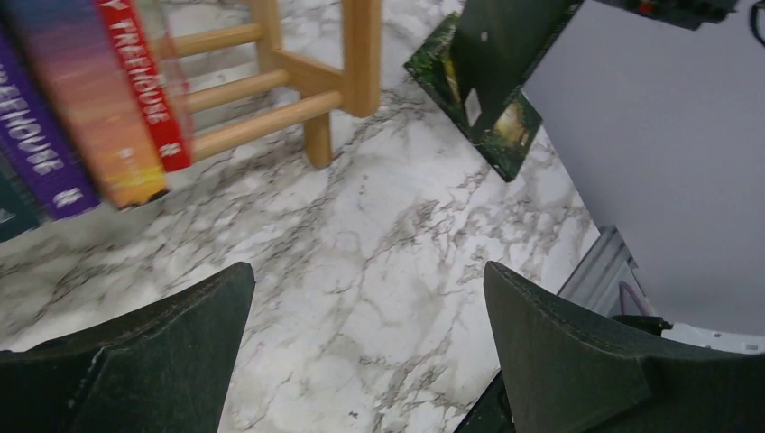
- Would choosing the purple book @ (35, 148) be an error if the request was for whichever of the purple book @ (35, 148) and the red book @ (161, 104) is further right in the image?
[A] yes
[B] no
- A
- Which way, right or left, should the purple book @ (35, 148) be pushed, as seen from the camera, to bring it to the middle of the picture?
[A] left
[B] right
- B
- To centre the red book @ (161, 104) in the shot, which way should the camera pan, left or right?
[A] right
[B] left
- B
